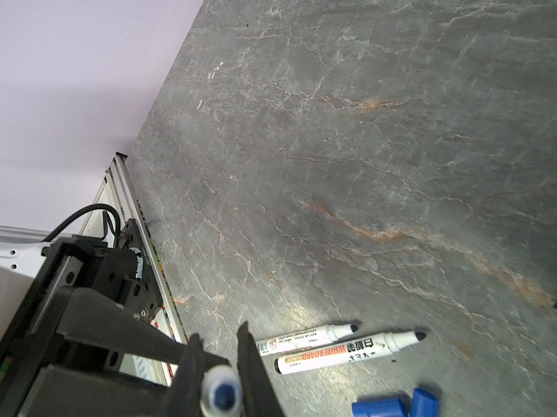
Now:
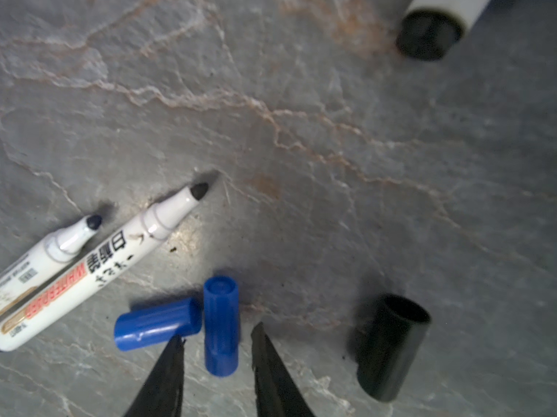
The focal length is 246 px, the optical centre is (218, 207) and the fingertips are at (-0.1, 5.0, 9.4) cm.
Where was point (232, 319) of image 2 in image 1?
out of view
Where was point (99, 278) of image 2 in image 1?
[351, 356]
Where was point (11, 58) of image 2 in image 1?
[332, 250]
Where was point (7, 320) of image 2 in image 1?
[289, 356]
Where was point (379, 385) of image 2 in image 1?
out of view
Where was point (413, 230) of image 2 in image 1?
out of view
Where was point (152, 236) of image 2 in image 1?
[389, 348]
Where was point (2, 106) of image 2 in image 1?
[321, 265]
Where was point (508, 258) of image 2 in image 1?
out of view
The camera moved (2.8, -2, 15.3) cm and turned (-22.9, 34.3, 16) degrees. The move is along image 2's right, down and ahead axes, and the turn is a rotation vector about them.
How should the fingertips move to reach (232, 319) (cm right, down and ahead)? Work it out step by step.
Same point in image 1: out of view, so can't triangulate
Depth ≈ 9.0 cm
Right of the camera ≈ 0.5 cm
Down from the camera ≈ 3.9 cm
From the fingertips = (right, down, depth) - fingertips = (0.5, 3.9, 9.0) - (-0.1, 5.0, 9.4) = (0.6, -1.1, -0.4) cm
Between the fingers? maybe
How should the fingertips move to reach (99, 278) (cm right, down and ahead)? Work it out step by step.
Same point in image 1: (351, 356)
Lens distortion: small
Corrected for the turn = (351, 356) rotated by (22.9, -34.3, -16) degrees = (202, 218)
Parallax in x = 202 - 99 = 103 px
Pixels from centre = 202 - 218 = -16 px
Depth = (focal length * move right - pixels from centre * move ahead) / parallax = (246 * 2.8 - (-16) * 15.3) / 103 = (688.8 - (-244.8)) / 103 = 933.6 / 103 = 9.1 cm
Right of the camera = (x - centre x) * depth / focal length = (99 - 218) * 9.1 / 246 = -4.4 cm
Down from the camera = (y - centre y) * depth / focal length = (278 - 207) * 9.1 / 246 = 2.6 cm
From the fingertips = (right, down, depth) - fingertips = (-4.4, 2.6, 9.1) - (-0.1, 5.0, 9.4) = (-4.3, -2.4, -0.3) cm
Between the fingers? no
